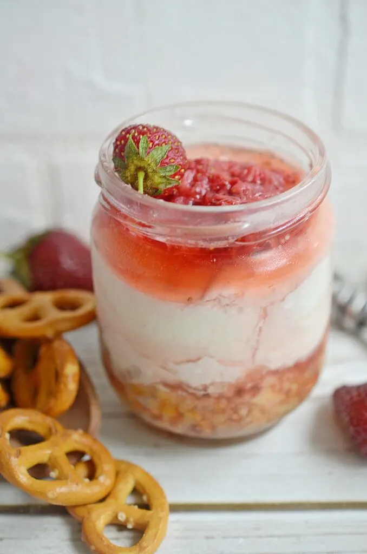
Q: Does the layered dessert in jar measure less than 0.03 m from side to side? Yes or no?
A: No
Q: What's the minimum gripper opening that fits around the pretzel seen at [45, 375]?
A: Approximately 0.025 m
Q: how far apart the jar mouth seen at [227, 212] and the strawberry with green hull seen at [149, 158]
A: Approximately 0.027 m
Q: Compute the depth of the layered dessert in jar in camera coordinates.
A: Approximately 0.268 m
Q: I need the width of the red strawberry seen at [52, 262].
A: Approximately 0.024 m
